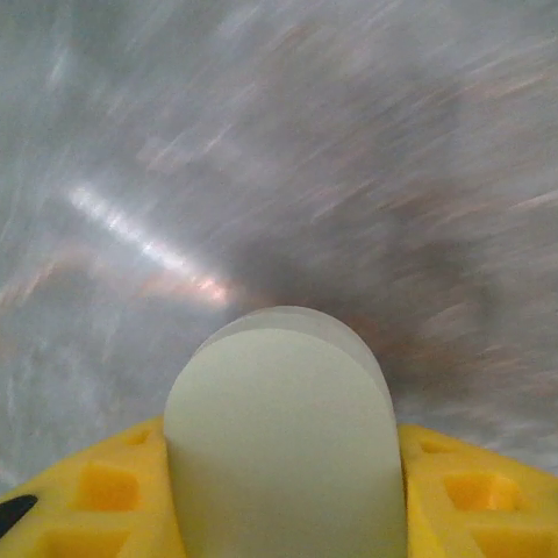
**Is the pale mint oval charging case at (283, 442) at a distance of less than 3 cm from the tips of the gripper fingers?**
yes

